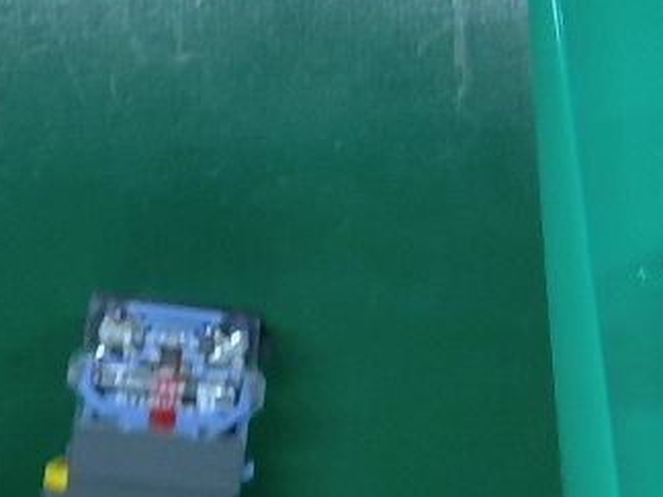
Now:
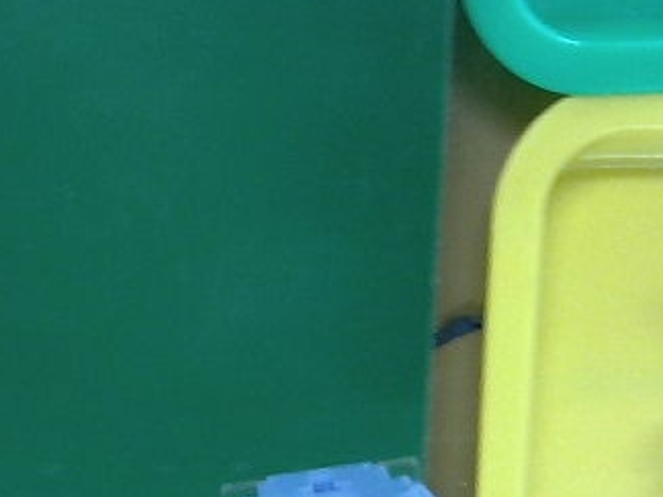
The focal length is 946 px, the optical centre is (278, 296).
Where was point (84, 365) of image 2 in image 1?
out of view
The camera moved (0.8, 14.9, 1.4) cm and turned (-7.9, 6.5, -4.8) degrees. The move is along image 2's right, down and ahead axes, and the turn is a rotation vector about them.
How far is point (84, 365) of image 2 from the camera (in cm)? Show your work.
Same point in image 1: out of view, so can't triangulate
Depth by eye ≈ 21.5 cm
